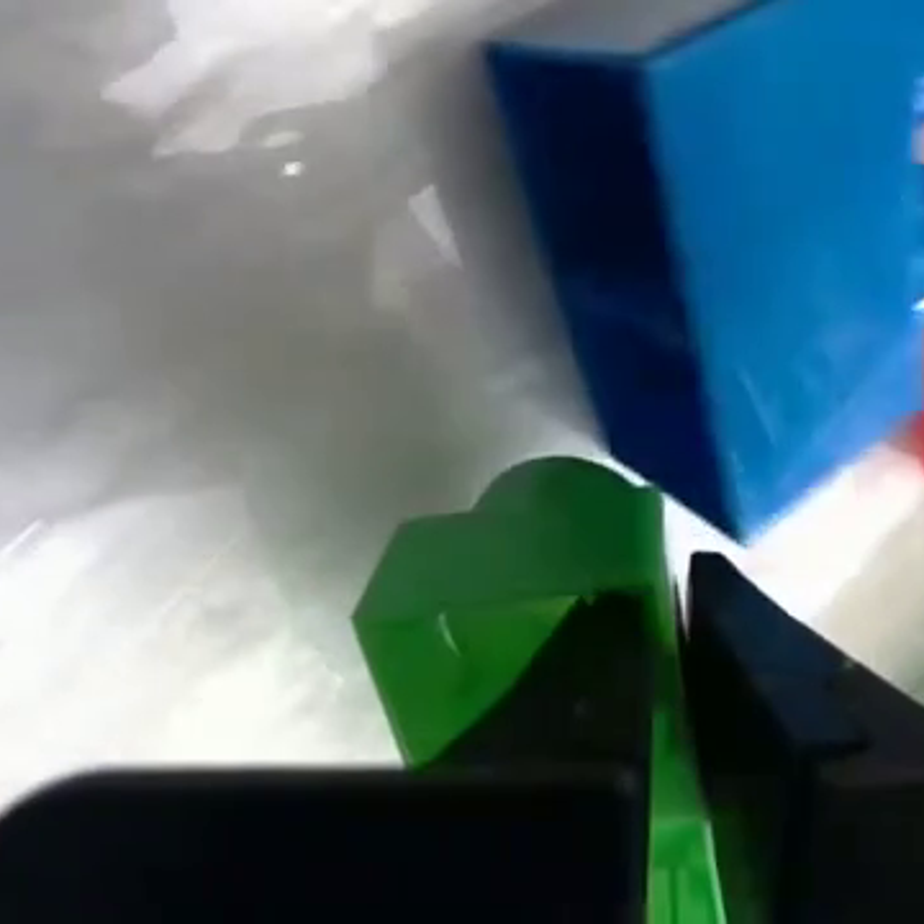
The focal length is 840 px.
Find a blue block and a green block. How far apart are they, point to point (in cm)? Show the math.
Blue block: pixel (763, 252), depth ≈ 9.0 cm
Green block: pixel (517, 601), depth ≈ 8.7 cm
Gap in the image plane ≈ 4.6 cm
Depth gap = 9.0 - 8.7 = 0.3 cm
Distance = √(gap in the image plane² + depth gap²) = √(4.6² + 0.3²) = 4.6 cm
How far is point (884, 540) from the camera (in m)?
0.197
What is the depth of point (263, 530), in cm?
10.5
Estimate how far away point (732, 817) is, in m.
0.078
